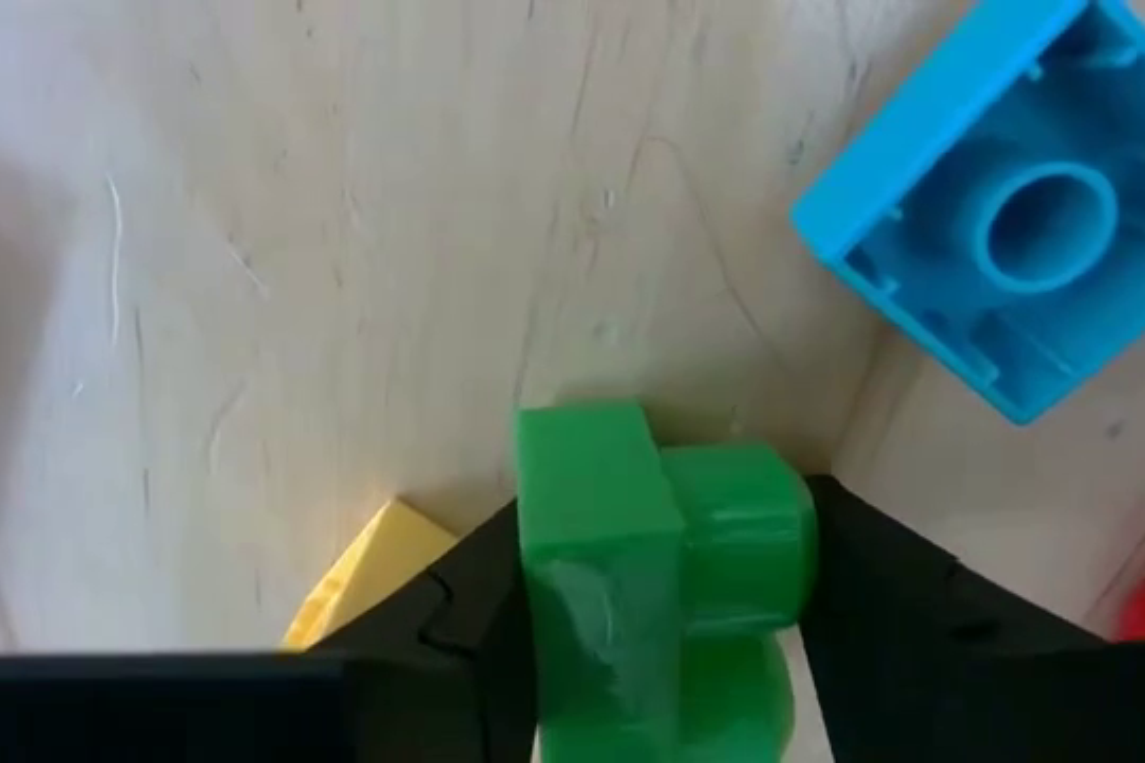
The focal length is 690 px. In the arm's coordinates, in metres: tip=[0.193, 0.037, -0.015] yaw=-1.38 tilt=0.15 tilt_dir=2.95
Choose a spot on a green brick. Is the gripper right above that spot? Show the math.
Green brick: at (645, 562)
Spot straight below the gripper: (662, 508)
Offset right in the image ~ -0.003 m
Offset up in the image ~ 0.016 m, after correcting for the viewing angle (in raw pixels, the point is below the landing spot)
Image right, in the arm's axes = (cos(yaw), sin(yaw)) = (cos(-1.38), sin(-1.38)) = (0.190, -0.982)
Image up, in the arm's axes = (-sin(yaw), cos(yaw)) = (0.982, 0.190)
Move = offset right * image right + offset up * image up = -0.003 * (0.190, -0.982) + 0.016 * (0.982, 0.190) = (0.015, 0.006) m
Target = tip + move = (0.193, 0.037) + (0.015, 0.006) = (0.208, 0.043) m
Length of the move = sqrt(0.015**2 + 0.006**2) = 0.016 m
Lined up (within 0.02 m)? 0.016 < 0.02, so yes
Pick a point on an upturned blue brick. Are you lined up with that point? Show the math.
Upturned blue brick: at (1018, 213)
Spot straight below the gripper: (662, 508)
Offset right in the image ~ 0.035 m
Offset up in the image ~ 0.050 m
Image right, in the arm's axes = (cos(yaw), sin(yaw)) = (cos(-1.38), sin(-1.38)) = (0.190, -0.982)
Image up, in the arm's axes = (-sin(yaw), cos(yaw)) = (0.982, 0.190)
Move = offset right * image right + offset up * image up = 0.035 * (0.190, -0.982) + 0.050 * (0.982, 0.190) = (0.056, -0.025) m
Target = tip + move = (0.193, 0.037) + (0.056, -0.025) = (0.249, 0.012) m
Length of the move = sqrt(0.056**2 + (-0.025)**2) = 0.061 m
Lined up (within 0.02 m)? 0.061 >= 0.02, so no
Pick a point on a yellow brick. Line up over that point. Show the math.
Yellow brick: at (367, 577)
Spot straight below the gripper: (662, 508)
Offset right in the image ~ -0.042 m
Offset up in the image ~ -0.002 m
Image right, in the arm's axes = (cos(yaw), sin(yaw)) = (cos(-1.38), sin(-1.38)) = (0.190, -0.982)
Image up, in the arm's axes = (-sin(yaw), cos(yaw)) = (0.982, 0.190)
Move = offset right * image right + offset up * image up = -0.042 * (0.190, -0.982) + (-0.002) * (0.982, 0.190) = (-0.010, 0.041) m
Target = tip + move = (0.193, 0.037) + (-0.010, 0.041) = (0.183, 0.078) m
Length of the move = sqrt((-0.010)**2 + 0.041**2) = 0.042 m
Lined up before the move (within 0.02 m)? 0.042 >= 0.02, so no
